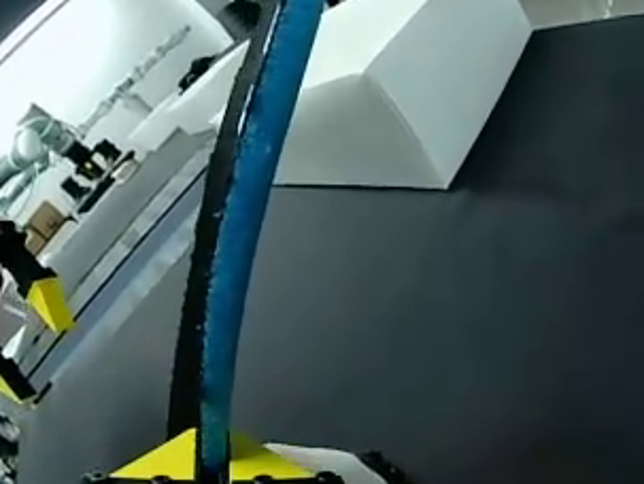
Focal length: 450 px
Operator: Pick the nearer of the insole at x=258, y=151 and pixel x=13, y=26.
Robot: the insole at x=258, y=151
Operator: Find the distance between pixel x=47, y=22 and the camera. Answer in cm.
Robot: around 359.7 cm
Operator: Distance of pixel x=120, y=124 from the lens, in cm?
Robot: around 378.5 cm
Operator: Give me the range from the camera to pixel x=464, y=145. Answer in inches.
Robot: around 16.8 in
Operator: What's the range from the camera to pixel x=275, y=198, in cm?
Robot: around 66.9 cm
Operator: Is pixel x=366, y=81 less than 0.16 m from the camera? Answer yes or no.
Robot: no
